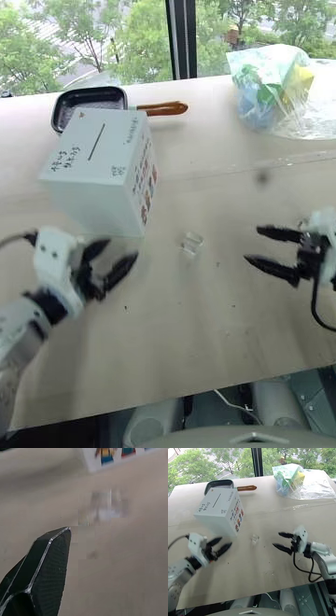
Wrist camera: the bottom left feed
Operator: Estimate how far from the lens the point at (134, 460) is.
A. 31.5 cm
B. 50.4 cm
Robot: A
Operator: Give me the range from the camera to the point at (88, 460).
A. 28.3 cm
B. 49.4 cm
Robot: A
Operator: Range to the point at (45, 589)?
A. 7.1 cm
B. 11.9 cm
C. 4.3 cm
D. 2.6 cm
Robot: A
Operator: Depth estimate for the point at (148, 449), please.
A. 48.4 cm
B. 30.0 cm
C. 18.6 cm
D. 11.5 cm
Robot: B
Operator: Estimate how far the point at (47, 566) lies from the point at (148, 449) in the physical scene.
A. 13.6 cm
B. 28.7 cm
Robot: B
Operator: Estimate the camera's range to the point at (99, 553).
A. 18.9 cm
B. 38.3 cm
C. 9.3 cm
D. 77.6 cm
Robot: A
